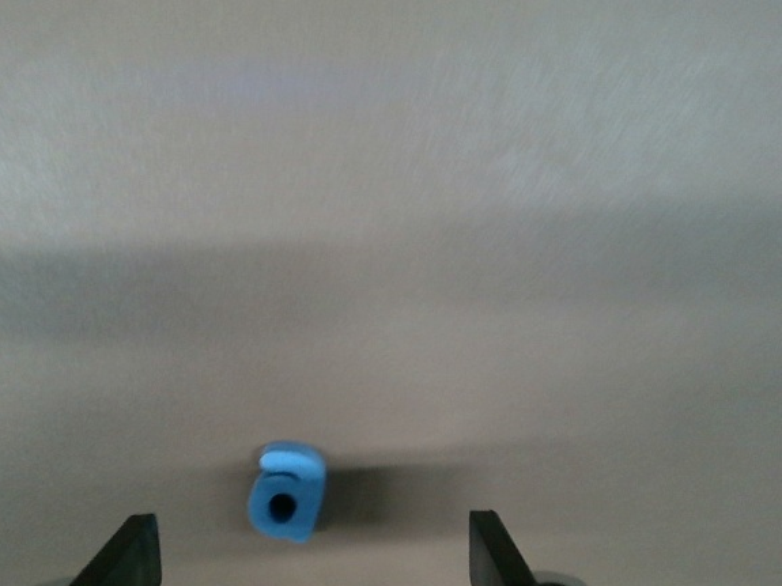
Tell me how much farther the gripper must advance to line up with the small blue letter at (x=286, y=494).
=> Looks like 1.8 cm.
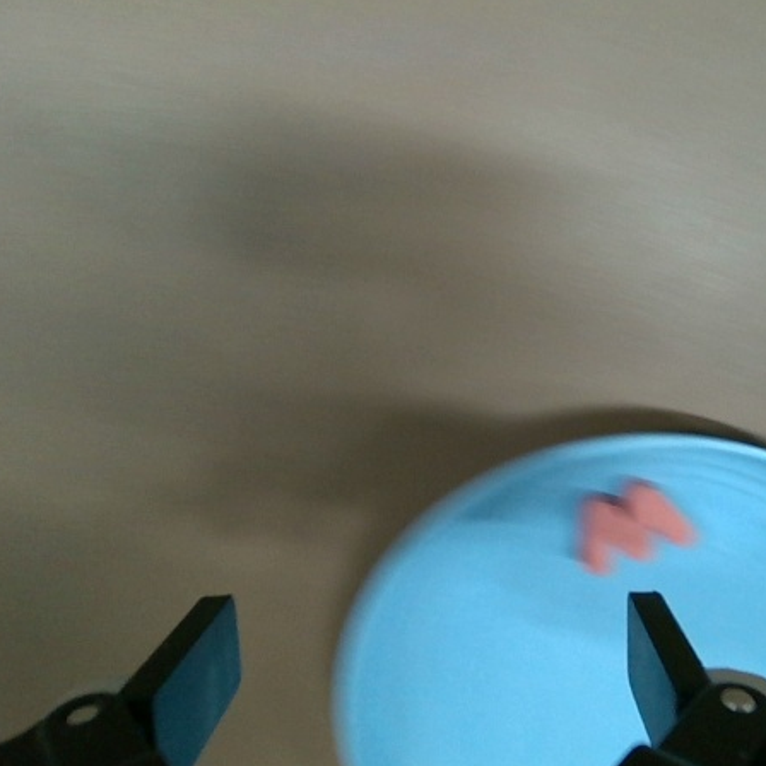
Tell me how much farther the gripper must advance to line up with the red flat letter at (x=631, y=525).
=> Looks like 4.8 cm.
